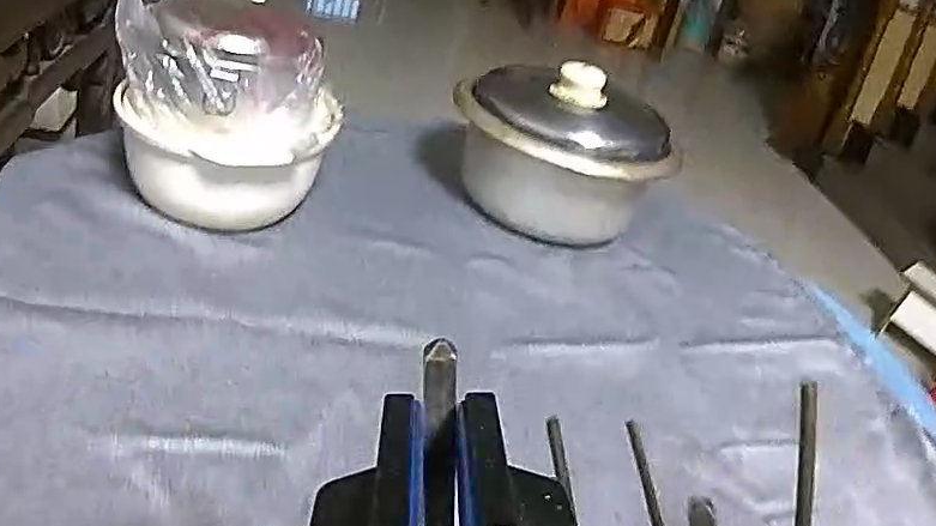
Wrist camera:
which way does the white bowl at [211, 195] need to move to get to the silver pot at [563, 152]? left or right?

right

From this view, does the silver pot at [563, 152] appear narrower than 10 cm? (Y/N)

N

